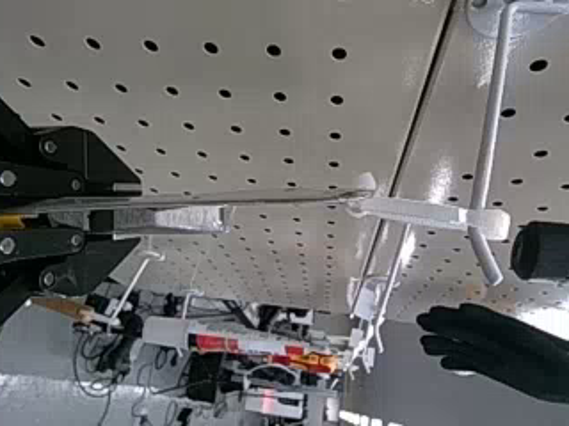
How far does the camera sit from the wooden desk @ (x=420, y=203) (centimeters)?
Wooden desk not visible.

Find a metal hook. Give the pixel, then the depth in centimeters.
(x=491, y=134), 13.3 cm

